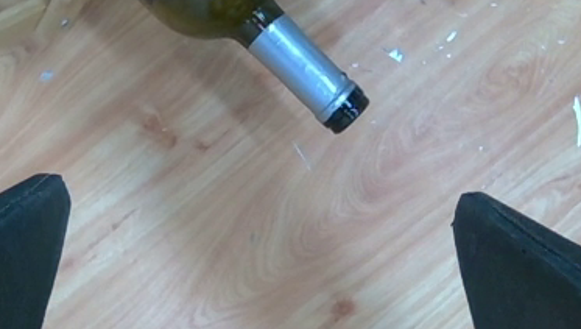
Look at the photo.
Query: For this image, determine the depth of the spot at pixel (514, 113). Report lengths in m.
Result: Looks like 0.469 m.
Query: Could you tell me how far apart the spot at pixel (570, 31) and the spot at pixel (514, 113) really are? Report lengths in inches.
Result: The distance is about 2.8 in.
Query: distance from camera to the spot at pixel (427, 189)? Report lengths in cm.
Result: Maybe 46.1 cm.
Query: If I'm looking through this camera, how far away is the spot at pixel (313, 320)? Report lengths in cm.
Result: Around 45.2 cm.
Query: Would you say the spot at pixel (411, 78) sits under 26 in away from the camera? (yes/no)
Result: Yes.
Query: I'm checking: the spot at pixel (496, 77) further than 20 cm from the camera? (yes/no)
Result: Yes.
